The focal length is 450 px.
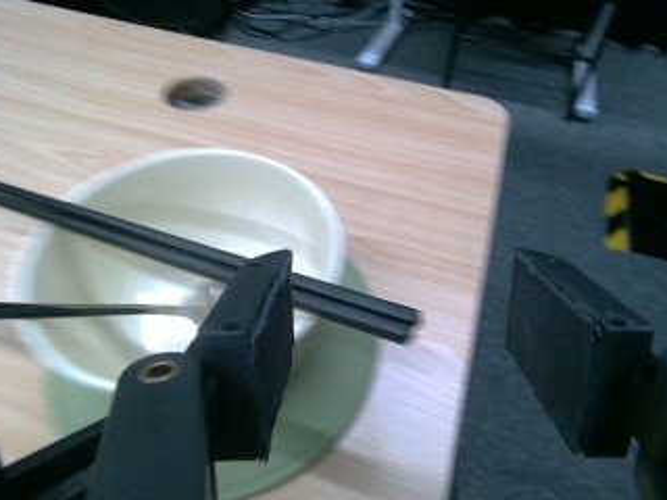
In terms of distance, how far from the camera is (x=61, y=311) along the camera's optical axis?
16.7 centimetres

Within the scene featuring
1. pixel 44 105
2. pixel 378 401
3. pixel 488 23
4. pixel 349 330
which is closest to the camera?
pixel 378 401

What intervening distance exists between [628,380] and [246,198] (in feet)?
0.622

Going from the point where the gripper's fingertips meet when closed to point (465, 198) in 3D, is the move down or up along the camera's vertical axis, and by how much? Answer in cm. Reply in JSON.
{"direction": "up", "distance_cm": 4.1}

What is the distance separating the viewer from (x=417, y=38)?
1.776 metres

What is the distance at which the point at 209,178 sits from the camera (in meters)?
0.224

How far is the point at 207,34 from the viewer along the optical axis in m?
1.674

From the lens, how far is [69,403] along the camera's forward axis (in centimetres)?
21.1

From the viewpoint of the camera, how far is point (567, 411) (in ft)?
0.240

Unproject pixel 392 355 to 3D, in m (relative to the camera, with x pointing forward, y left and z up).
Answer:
(0.230, -0.031, -0.054)

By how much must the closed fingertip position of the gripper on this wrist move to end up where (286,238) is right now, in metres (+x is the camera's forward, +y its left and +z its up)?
(0.118, 0.039, 0.012)

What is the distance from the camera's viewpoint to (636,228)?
116.3 cm

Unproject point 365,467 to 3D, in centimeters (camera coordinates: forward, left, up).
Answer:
(19.6, -1.4, -9.5)

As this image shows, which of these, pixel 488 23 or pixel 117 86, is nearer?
pixel 117 86

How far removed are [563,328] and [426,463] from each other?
148 millimetres

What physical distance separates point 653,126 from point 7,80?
5.806 ft

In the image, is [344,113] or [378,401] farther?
[344,113]

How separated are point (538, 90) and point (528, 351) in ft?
5.800

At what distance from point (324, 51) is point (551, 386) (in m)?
1.785

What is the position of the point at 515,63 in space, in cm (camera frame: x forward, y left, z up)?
(170.5, -70.7, 72.3)

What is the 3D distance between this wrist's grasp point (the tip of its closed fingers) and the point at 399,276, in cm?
15.2

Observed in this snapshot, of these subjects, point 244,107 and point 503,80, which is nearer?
point 244,107

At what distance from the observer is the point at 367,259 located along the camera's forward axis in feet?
0.883

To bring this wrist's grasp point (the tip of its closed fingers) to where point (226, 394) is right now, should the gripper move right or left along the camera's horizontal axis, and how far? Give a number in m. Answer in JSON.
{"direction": "left", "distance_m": 0.032}

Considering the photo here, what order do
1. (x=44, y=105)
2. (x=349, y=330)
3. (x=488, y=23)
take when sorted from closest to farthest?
(x=349, y=330)
(x=44, y=105)
(x=488, y=23)

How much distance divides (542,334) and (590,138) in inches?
63.42

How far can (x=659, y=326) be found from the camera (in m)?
0.994
